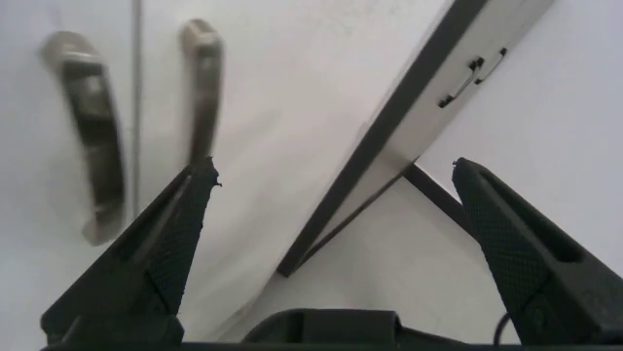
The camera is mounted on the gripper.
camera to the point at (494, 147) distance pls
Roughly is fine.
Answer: ~1139 millimeters.
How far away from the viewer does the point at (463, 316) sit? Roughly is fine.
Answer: ~1035 millimeters.
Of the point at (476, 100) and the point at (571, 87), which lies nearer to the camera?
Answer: The point at (571, 87).
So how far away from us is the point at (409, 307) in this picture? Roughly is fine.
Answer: ~987 millimeters.
